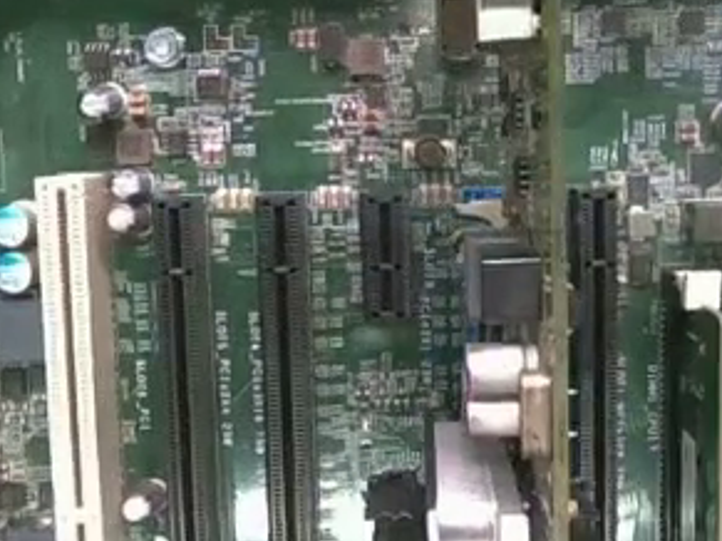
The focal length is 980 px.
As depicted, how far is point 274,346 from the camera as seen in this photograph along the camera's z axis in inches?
7.95

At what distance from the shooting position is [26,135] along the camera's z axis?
202mm

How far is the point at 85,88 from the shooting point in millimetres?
199

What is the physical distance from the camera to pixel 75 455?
0.20 metres

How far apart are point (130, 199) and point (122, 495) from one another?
0.06 m

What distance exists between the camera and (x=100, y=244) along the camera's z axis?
19.6 cm

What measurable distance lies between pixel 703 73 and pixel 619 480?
0.09m

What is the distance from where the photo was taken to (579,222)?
19.0 cm

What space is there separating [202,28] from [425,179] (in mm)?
54

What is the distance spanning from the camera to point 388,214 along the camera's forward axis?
19.1 cm

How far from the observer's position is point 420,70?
0.19 meters

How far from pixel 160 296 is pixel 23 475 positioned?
4.9cm

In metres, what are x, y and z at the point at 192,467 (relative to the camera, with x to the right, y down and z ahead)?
(-0.035, 0.041, 0.207)

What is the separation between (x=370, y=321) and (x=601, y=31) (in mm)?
74

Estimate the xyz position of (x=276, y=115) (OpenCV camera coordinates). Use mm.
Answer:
(-17, -31, 197)

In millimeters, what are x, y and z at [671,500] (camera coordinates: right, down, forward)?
(64, 47, 200)

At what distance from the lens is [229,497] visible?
0.21 m

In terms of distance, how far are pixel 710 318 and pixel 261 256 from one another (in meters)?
0.09
